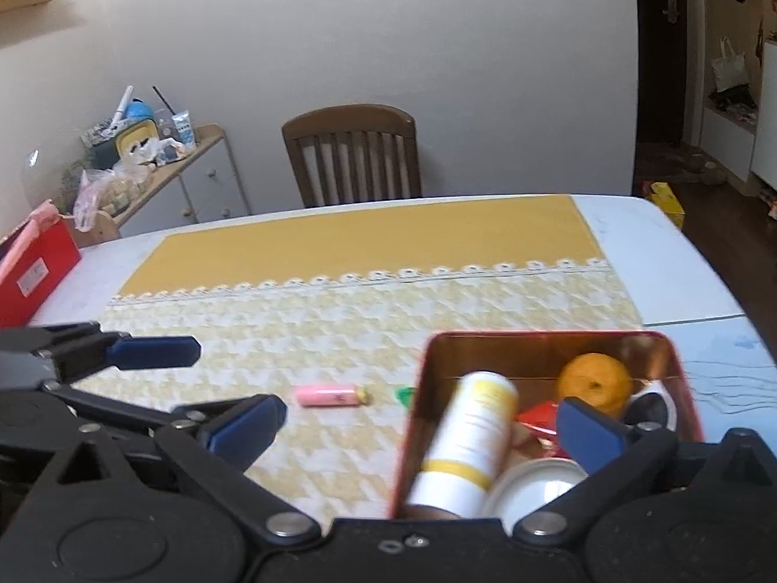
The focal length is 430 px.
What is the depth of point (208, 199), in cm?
111.6
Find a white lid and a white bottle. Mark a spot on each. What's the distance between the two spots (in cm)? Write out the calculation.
White lid: pixel (442, 491), depth ~ 22.5 cm
White bottle: pixel (471, 444), depth ~ 24.7 cm
Difference across the image ~ 2.8 cm
Depth difference = 24.7 - 22.5 = 2.2 cm
Straight-line distance = sqrt(difference across the image**2 + depth difference**2) = sqrt(2.8**2 + 2.2**2) = 3.6 cm
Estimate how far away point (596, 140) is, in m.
1.185
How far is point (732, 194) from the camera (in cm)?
204.8
